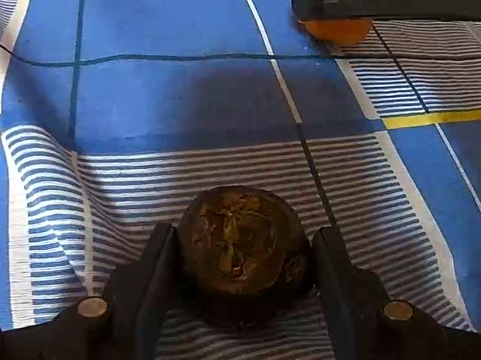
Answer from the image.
Compute the norm of the vector from the dark brown wrinkled fruit at pixel x=244, y=252 to the tangerine at pixel x=338, y=30.
(1) 5.0in
(2) 3.0in
(3) 1.1in
(4) 1.8in
(1) 5.0in
need width of the dark brown wrinkled fruit
(1) 2.5in
(2) 1.5in
(3) 0.5in
(4) 0.9in
(2) 1.5in
Which one is deeper in the image, the dark brown wrinkled fruit or the tangerine?
(1) the tangerine
(2) the dark brown wrinkled fruit
(1) the tangerine
